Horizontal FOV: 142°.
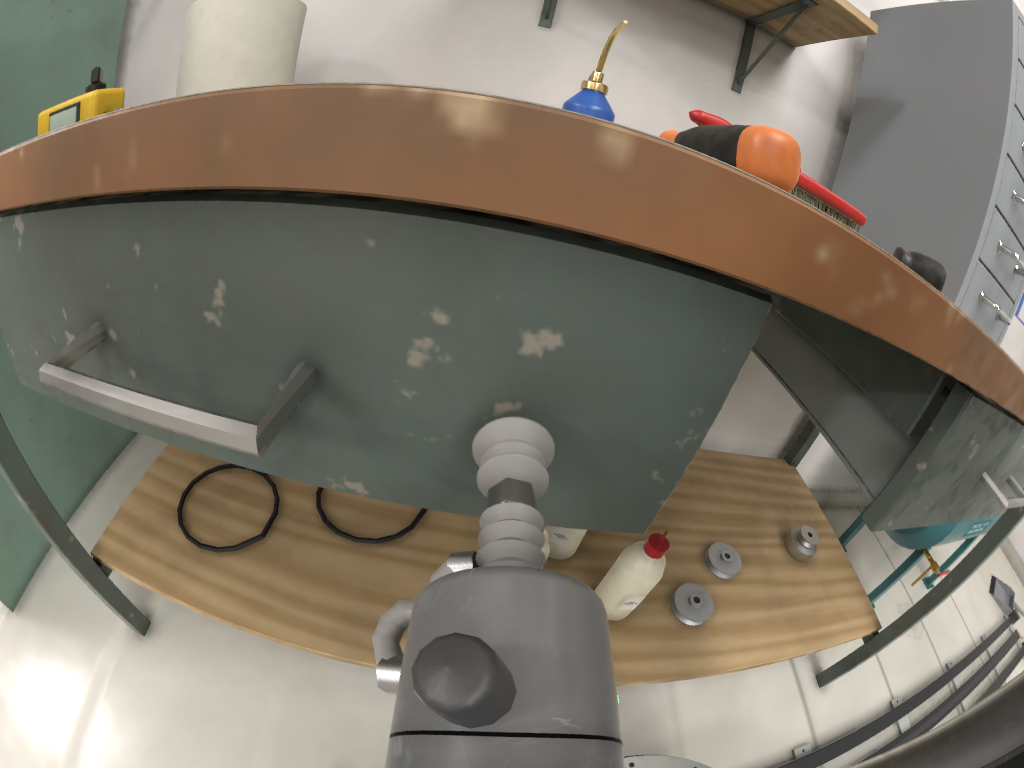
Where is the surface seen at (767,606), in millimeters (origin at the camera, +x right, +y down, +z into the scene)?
(516, 449, 636)

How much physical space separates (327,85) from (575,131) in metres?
0.065

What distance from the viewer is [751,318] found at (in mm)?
120

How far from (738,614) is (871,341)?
2.074 ft

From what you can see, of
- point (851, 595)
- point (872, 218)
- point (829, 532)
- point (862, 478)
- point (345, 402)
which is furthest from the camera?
point (829, 532)

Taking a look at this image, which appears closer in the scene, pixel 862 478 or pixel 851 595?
pixel 862 478

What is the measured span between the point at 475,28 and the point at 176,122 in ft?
2.482

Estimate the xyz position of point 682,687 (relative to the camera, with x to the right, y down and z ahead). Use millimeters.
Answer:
(379, 675, 688)

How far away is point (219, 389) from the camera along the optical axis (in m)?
0.138

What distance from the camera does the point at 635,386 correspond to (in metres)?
0.136

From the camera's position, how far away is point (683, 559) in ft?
2.373

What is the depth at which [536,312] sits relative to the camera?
0.122 m

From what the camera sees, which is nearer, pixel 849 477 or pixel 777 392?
pixel 777 392

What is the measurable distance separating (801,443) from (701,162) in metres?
1.272

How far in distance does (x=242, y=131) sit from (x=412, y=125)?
0.167ft

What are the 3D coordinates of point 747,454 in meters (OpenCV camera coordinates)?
(0.731, 0.219, 1.124)

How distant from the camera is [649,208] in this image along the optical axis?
0.097 meters

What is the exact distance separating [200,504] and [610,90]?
3.561ft

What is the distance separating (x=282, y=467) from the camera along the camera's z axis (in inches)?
6.32

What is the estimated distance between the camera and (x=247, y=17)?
31.5 cm

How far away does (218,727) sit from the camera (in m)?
0.424

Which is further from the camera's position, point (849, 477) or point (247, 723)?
point (849, 477)

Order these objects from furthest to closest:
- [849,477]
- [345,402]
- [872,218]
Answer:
1. [849,477]
2. [872,218]
3. [345,402]
